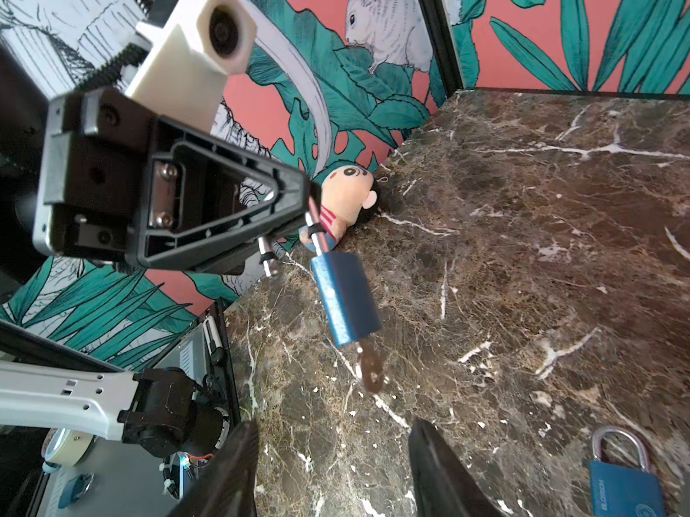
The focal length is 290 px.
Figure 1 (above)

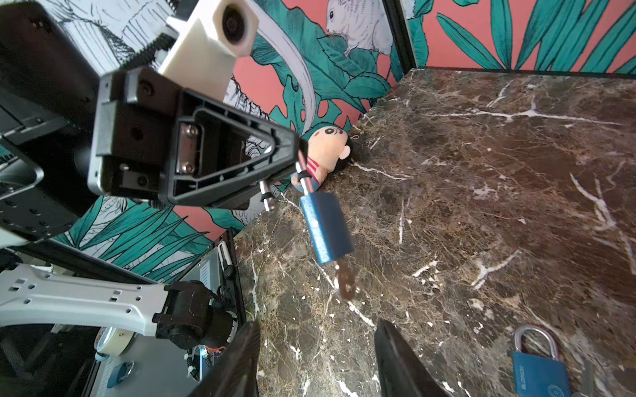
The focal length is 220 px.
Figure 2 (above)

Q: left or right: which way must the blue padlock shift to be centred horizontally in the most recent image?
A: left
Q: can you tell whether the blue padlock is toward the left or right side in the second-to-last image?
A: right
